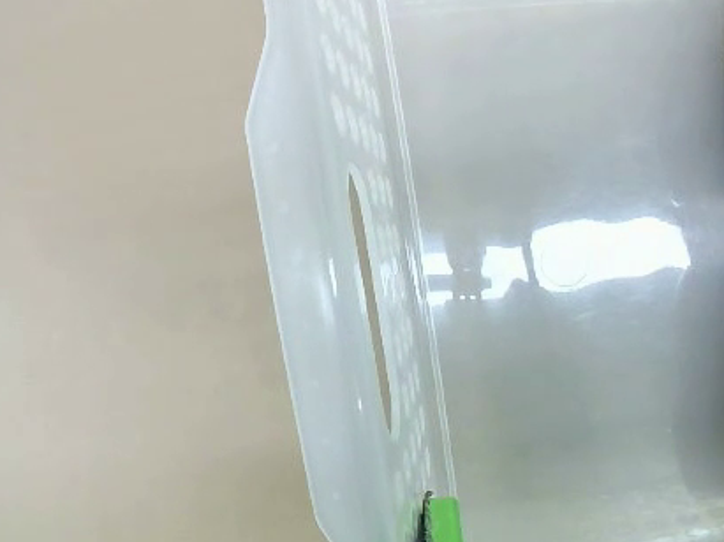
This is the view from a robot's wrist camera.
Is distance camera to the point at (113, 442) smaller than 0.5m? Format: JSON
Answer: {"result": true}
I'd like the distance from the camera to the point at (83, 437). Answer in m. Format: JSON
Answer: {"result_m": 0.227}
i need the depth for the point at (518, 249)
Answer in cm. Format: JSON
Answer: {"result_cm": 18.6}
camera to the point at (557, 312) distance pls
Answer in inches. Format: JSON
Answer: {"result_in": 7.3}
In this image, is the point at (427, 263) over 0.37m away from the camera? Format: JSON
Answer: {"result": false}
